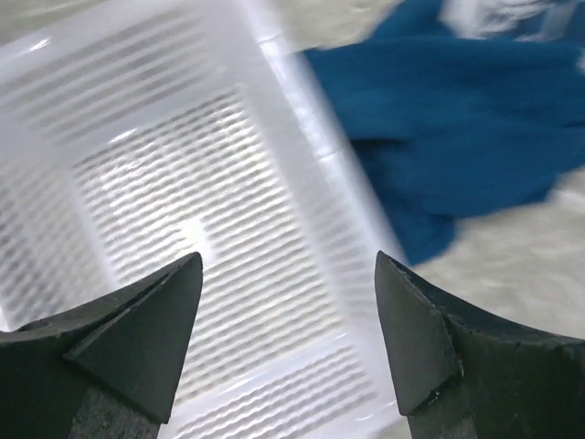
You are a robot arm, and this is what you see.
What is the depth value of the spot at <297, 93>? No need to be exact.
Answer: 10 inches
The spot at <297, 93> to the spot at <190, 208>, how far? No need to be exact.
Answer: 6 inches
Distance of the spot at <138, 124> from camera < 20 inches?
Answer: Yes
What depth does the camera see the spot at <383, 144> at? No need to be exact.
Answer: 12 inches
distance camera the spot at <233, 251>
No need to be exact.
Answer: 13 inches
How far away from the viewer does the spot at <190, 208> sit? No need to be exact.
Answer: 14 inches
From where this photo was taken, how far away is the spot at <297, 342>? No need to be exact.
Answer: 13 inches
